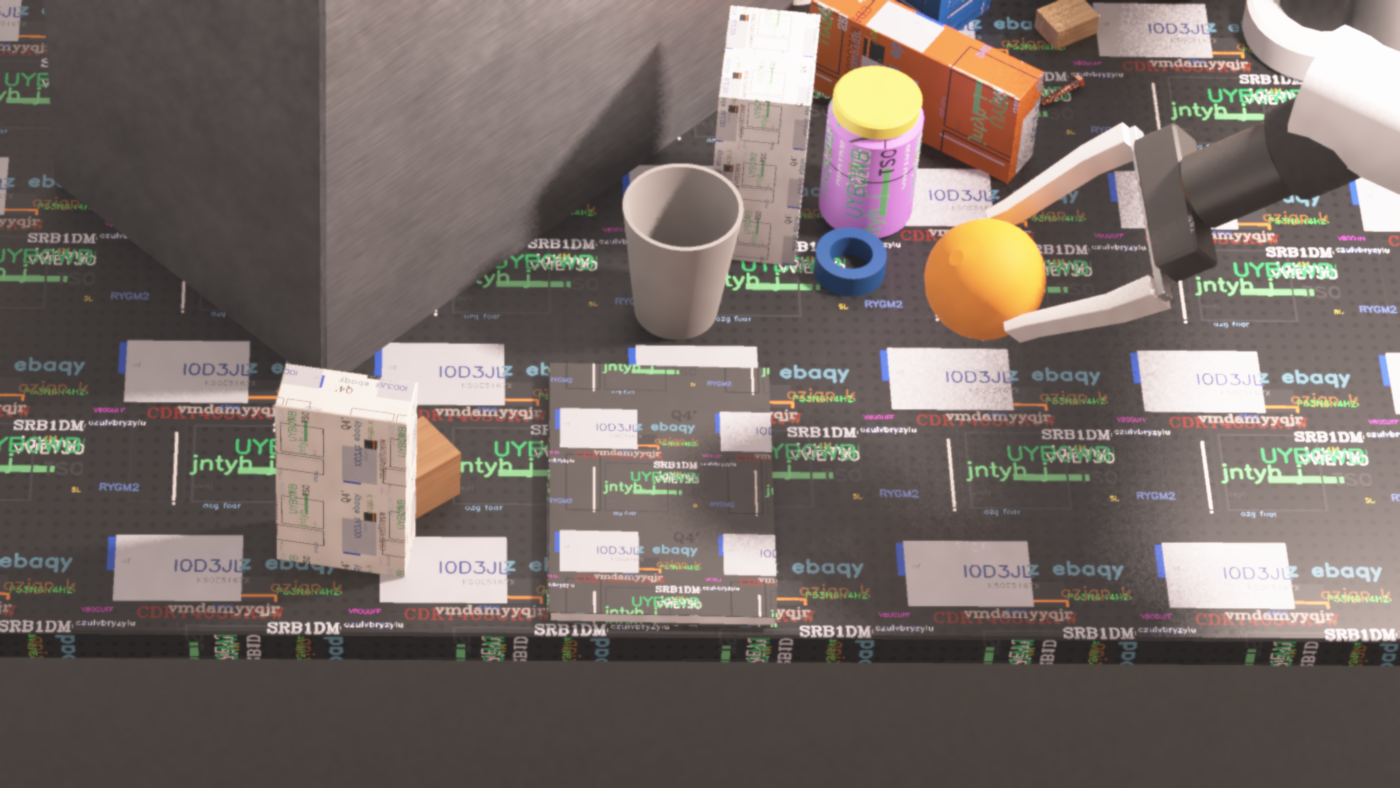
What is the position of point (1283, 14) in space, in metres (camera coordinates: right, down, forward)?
(0.447, -0.291, 3.801)

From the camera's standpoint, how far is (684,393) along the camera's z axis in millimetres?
3538

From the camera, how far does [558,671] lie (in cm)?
433.5

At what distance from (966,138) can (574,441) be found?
418mm

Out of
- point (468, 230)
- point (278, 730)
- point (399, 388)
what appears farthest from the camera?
point (278, 730)

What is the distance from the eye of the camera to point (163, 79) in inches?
136.29

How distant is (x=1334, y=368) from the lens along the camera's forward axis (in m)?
3.604

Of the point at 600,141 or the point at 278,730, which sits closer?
the point at 600,141

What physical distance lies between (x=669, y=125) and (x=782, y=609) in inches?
17.92

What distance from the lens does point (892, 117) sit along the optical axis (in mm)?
3583

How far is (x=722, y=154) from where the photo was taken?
3.564 metres

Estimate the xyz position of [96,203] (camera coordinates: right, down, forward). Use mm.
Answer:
(-442, -140, 3632)

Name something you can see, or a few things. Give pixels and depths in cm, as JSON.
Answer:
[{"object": "book", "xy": [660, 496], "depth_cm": 347.2}]

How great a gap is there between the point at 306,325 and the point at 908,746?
3.228ft

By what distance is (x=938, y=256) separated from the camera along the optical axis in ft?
11.074

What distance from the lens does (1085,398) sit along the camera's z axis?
3571 mm

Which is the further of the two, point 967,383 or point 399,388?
point 967,383

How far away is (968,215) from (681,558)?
0.413 m
